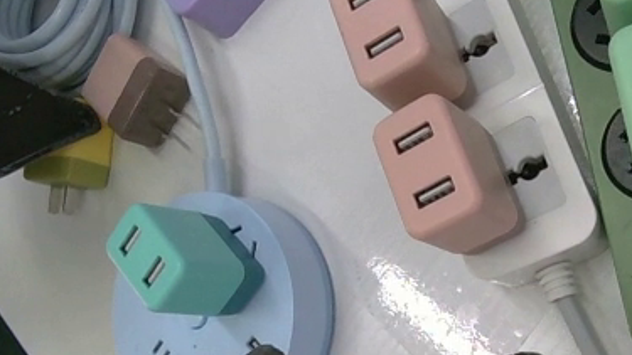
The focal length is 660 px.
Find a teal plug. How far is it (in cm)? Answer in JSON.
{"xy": [181, 258], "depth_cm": 23.4}
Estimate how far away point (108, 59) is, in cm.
32.9
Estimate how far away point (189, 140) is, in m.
0.336
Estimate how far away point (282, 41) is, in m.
0.313
